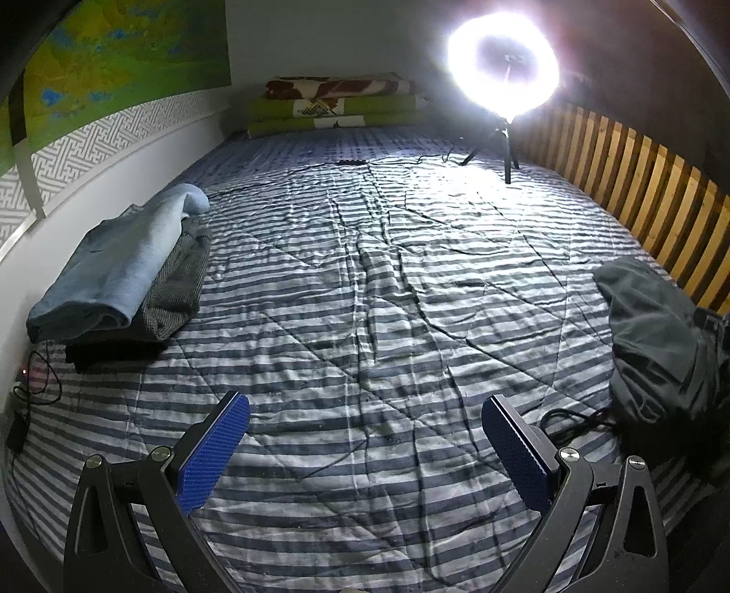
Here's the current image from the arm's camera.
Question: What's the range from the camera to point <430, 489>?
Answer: Relative to the camera, point <430, 489> sits at a depth of 18.2 cm.

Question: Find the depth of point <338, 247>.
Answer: Point <338, 247> lies at roughly 40.5 cm from the camera.

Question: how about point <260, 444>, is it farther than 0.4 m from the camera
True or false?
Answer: false

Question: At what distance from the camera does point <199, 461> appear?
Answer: The camera is separated from point <199, 461> by 6.5 cm.

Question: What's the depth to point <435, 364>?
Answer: Looking through the camera, point <435, 364> is about 26.3 cm away.

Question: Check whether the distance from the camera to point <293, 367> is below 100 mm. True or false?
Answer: false

